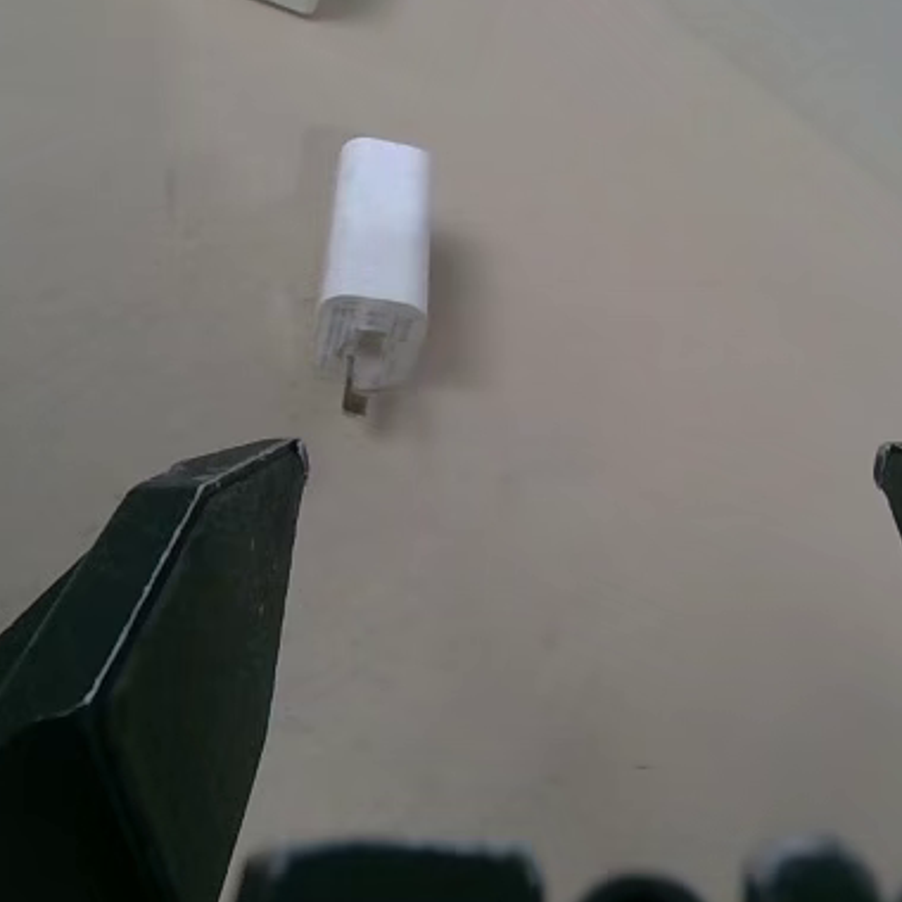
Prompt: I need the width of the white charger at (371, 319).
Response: 2.3 cm

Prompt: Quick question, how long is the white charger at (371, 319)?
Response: 6.8 cm

